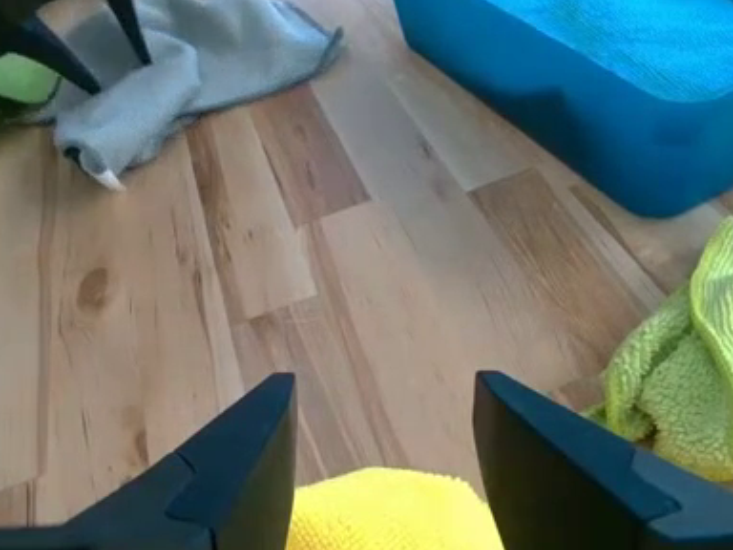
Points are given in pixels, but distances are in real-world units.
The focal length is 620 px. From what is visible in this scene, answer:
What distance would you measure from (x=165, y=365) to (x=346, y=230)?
11.0 centimetres

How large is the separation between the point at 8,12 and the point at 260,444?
368 mm

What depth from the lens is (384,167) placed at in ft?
1.122

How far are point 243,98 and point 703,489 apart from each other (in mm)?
391

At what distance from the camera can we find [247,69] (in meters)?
0.427

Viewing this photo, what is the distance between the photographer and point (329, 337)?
0.270 m

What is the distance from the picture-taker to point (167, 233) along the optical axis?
1.098 ft

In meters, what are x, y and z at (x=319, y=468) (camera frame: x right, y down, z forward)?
(-0.018, 0.073, 0.229)

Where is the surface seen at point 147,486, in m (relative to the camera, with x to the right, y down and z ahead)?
(-0.023, 0.022, 0.063)

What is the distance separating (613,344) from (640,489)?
0.192m

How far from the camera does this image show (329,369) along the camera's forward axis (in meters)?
0.259

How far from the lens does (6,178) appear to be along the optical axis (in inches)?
15.77

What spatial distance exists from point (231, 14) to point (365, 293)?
0.261 metres

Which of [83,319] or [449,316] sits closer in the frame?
[449,316]

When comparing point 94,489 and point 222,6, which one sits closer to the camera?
point 94,489

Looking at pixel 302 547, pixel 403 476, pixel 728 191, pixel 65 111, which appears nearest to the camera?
pixel 302 547

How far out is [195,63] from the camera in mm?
421

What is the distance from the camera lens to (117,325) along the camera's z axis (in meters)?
0.296

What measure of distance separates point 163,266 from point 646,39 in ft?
0.924

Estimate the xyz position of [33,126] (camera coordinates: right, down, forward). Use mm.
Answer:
(-244, -108, 439)

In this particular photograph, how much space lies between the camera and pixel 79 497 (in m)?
0.237

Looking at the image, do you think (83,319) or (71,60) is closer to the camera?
(83,319)

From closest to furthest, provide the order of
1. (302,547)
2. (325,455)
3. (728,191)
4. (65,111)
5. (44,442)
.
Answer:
(302,547)
(325,455)
(44,442)
(728,191)
(65,111)
